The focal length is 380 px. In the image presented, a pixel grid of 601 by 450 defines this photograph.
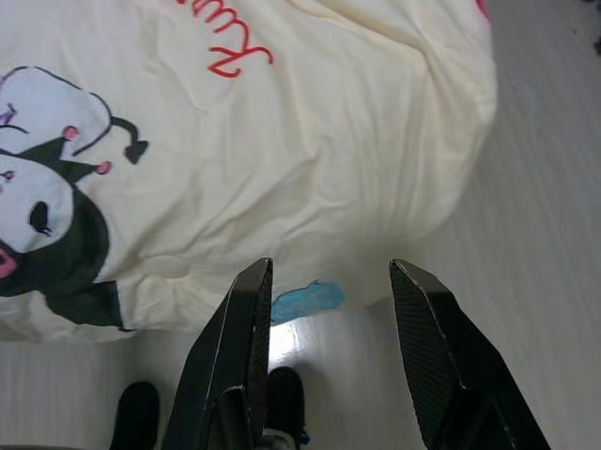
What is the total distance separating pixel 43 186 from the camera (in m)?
0.272

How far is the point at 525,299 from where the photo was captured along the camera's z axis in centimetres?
68.9

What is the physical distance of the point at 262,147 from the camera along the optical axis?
0.277 m

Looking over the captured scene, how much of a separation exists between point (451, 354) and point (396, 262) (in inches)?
1.53

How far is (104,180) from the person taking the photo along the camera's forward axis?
0.274m

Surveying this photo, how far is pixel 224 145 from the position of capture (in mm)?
276

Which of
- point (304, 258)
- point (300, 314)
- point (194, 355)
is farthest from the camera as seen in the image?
point (300, 314)

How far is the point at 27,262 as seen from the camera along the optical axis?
0.930 ft

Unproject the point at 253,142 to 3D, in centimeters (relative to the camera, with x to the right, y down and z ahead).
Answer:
(-3.6, -6.0, 27.7)

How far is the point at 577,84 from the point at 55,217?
96.5 centimetres

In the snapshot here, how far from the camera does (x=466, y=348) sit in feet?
0.248

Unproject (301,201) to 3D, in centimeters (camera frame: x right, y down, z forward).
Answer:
(-0.1, -1.9, 29.1)

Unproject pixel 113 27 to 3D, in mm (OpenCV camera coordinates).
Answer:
(-146, -153, 296)

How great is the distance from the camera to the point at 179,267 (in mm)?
323

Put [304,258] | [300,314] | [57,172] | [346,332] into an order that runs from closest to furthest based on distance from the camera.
[57,172]
[304,258]
[300,314]
[346,332]

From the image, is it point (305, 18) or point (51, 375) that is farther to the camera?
point (51, 375)

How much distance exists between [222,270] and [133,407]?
470 mm

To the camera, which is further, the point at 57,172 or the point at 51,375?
the point at 51,375

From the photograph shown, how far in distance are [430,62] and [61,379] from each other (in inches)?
30.68

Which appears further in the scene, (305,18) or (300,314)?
(300,314)

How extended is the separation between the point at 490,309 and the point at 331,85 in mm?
587

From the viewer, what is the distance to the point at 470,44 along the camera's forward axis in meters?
0.277

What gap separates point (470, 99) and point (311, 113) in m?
0.116
